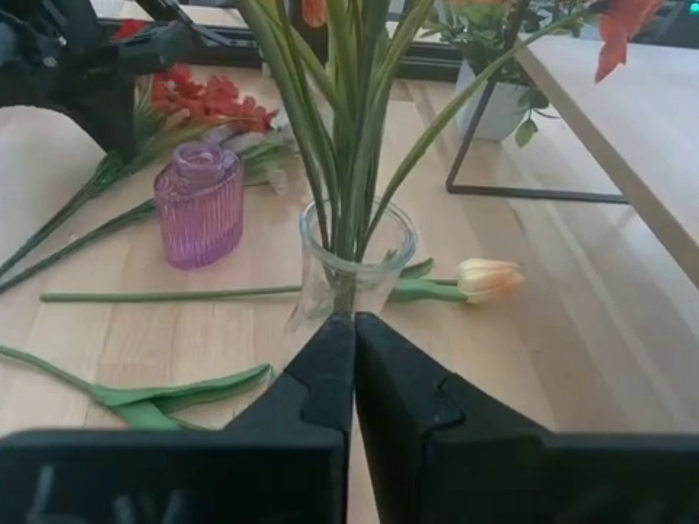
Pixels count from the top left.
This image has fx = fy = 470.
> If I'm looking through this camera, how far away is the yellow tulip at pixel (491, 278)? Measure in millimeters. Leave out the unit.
331
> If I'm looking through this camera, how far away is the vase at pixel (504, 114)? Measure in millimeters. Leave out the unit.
467
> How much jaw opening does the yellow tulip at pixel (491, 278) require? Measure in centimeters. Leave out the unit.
2.8
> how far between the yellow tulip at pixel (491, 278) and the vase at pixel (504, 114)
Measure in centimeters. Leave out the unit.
22.0
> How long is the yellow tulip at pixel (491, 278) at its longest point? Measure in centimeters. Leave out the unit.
4.6
